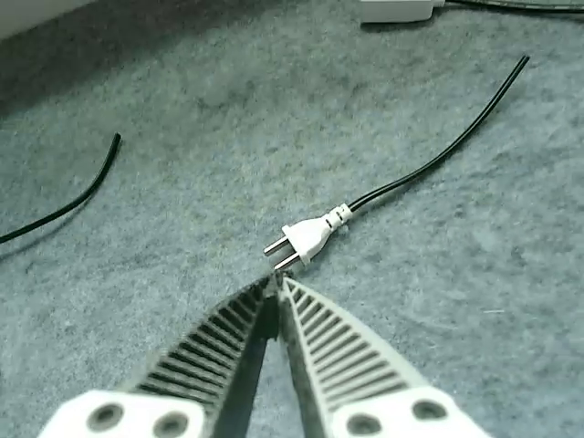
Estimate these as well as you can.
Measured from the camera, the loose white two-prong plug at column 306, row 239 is 224 mm away.
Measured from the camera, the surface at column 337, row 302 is 218 mm away.
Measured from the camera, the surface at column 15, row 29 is 421 mm away.
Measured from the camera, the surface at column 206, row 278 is 245 mm away.
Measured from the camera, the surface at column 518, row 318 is 191 mm away.
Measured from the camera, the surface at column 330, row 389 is 83 mm away.
